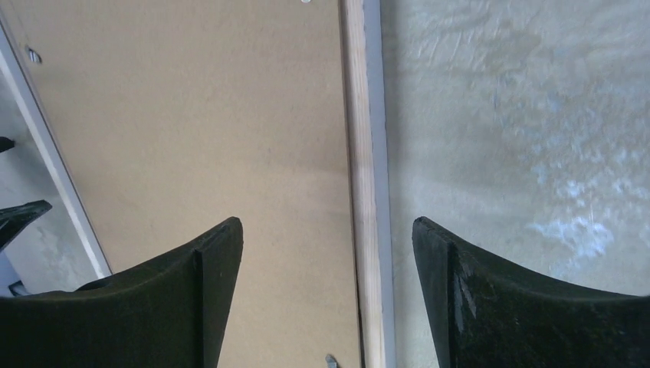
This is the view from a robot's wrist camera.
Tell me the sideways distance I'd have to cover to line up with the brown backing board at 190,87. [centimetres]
9.3 left
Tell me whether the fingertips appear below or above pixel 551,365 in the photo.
above
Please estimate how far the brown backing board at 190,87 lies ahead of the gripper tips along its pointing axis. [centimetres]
11.0
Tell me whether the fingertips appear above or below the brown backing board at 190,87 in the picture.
below
